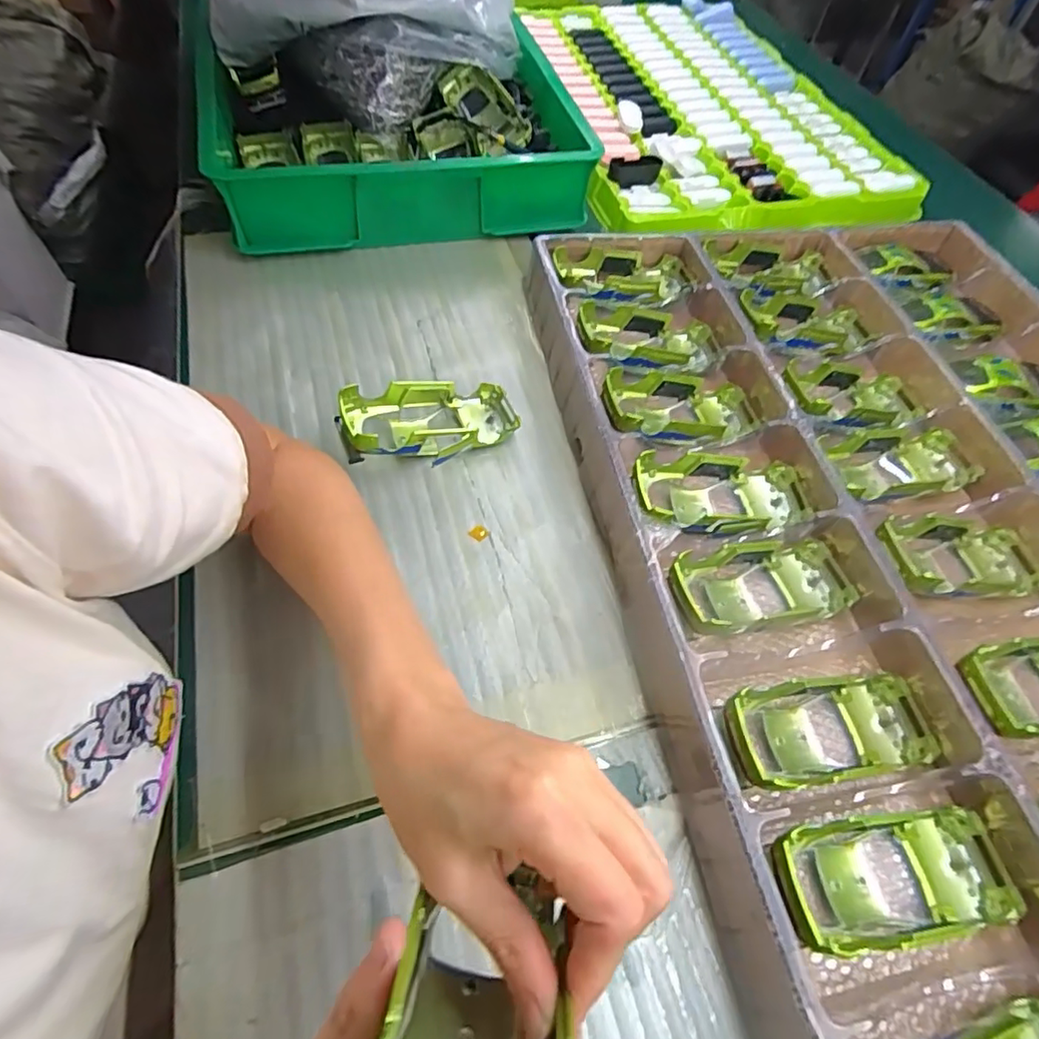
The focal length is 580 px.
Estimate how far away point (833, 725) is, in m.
0.311
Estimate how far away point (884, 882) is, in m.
0.272
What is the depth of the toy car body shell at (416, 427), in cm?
43.2
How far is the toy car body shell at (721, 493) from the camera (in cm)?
41.1
